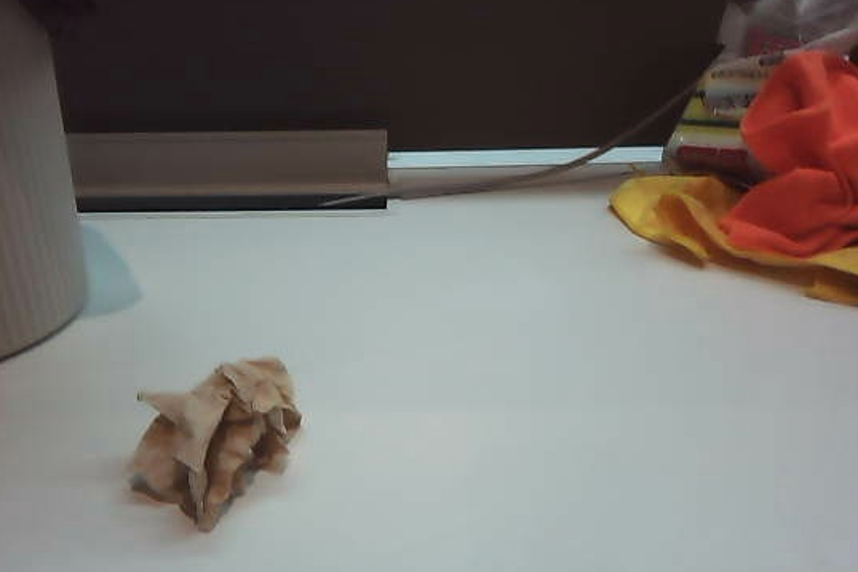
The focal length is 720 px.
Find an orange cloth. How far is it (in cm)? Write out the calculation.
Position in the image: (822, 127)
Endpoints: (810, 51), (810, 254)
Apparent span = 254 − 51 = 203 px
True span ≈ 16.8 cm
Distance from the camera = focal length × true span ÷ apparent span = 720 × 16.8 ÷ 203 = 59.6 cm
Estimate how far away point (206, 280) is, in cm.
56.1
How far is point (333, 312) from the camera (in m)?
0.51
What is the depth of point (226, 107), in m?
0.77
